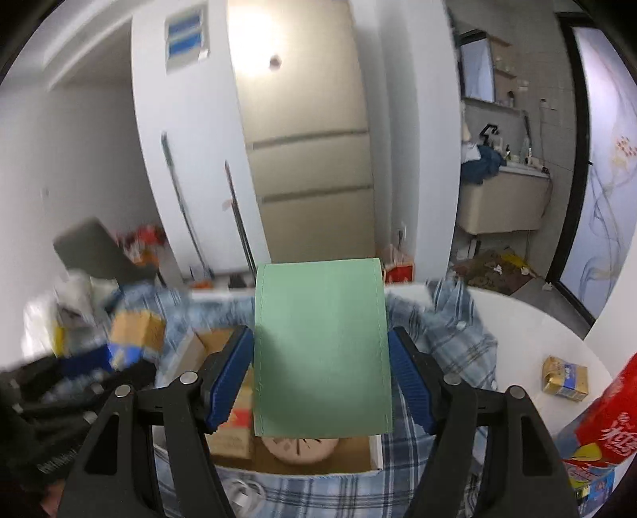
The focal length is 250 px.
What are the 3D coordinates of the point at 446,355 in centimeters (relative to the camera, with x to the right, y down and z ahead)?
(14.5, 10.1, 23.5)

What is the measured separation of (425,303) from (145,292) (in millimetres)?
528

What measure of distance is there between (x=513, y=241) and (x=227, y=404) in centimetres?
238.5

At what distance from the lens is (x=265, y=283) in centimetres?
13.1

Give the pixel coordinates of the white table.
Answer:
(538, 339)

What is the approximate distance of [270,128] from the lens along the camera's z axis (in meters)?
0.868

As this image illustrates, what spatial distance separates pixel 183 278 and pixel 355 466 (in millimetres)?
2052

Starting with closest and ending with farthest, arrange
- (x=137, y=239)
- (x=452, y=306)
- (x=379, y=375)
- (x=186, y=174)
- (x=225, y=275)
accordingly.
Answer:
(x=379, y=375), (x=452, y=306), (x=186, y=174), (x=225, y=275), (x=137, y=239)

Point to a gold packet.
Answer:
[565, 379]

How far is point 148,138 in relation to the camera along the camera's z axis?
123.6cm

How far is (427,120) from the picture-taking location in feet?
2.968

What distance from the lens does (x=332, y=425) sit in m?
0.099

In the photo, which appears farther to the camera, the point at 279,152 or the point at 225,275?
the point at 225,275

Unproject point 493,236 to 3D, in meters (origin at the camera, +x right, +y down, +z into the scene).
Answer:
(1.464, -0.250, 1.640)

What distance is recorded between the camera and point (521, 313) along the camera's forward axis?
0.305 m

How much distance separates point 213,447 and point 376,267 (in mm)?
235

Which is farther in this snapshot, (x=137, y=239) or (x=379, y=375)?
(x=137, y=239)

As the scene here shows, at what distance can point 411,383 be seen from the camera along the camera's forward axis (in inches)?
3.05

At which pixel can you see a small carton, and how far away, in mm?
(235, 426), 205 mm

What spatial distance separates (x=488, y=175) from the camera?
97.4 centimetres

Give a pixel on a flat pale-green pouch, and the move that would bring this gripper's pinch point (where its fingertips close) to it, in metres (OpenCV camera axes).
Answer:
(321, 359), offset (0.001, 0.008, -0.017)
